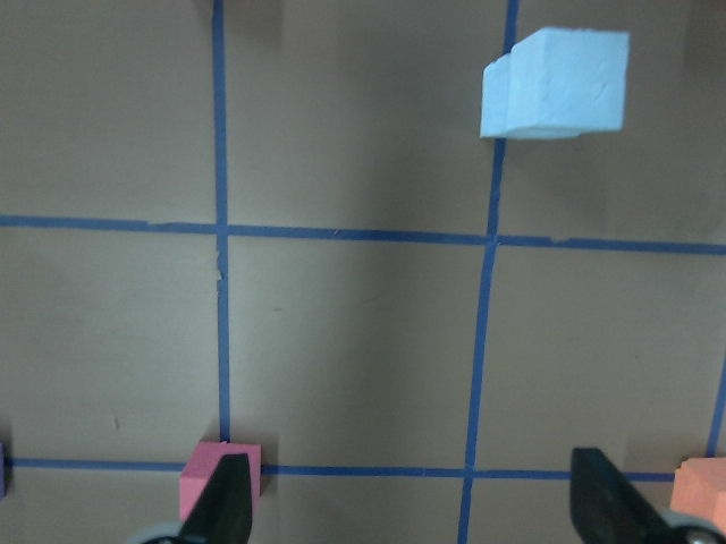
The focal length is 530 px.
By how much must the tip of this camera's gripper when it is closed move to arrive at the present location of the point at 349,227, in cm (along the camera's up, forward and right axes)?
(9.9, 30.9, -2.7)

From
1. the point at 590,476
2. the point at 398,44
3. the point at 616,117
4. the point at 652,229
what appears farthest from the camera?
the point at 652,229

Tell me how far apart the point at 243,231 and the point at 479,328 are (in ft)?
0.768

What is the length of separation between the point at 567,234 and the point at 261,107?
0.961 feet

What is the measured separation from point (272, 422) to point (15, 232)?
11.26 inches

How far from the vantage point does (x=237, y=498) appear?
0.132 m

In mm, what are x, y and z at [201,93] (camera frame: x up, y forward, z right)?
(152, 441, -138)

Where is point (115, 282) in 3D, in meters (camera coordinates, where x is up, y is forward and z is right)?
(-0.008, 0.473, -0.225)

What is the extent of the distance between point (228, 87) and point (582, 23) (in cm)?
30.2

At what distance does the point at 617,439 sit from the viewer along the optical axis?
1.716ft

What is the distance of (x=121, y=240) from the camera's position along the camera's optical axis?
465mm

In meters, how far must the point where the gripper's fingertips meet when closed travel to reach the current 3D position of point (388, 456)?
0.379

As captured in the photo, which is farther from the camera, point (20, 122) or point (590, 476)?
point (20, 122)

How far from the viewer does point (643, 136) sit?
0.462 m

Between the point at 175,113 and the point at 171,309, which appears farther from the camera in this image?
the point at 171,309

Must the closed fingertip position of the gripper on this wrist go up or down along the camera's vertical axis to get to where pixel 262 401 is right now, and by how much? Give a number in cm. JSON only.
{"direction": "down", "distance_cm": 6.5}

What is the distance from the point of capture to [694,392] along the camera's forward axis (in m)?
0.515

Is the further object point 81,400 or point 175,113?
point 81,400

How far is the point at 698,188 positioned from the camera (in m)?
0.473

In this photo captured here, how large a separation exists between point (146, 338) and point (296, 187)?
197mm

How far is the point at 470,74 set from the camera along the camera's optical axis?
0.447 m

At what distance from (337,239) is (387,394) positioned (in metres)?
0.158

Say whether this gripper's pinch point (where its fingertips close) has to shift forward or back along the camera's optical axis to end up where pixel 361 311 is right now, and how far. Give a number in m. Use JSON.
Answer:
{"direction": "forward", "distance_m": 0.327}

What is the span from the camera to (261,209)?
463 millimetres

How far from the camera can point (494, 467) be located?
0.525 metres

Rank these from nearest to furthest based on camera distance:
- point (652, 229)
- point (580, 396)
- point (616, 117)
point (616, 117)
point (652, 229)
point (580, 396)

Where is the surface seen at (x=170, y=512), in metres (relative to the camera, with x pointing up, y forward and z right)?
(-0.238, 0.524, -0.195)
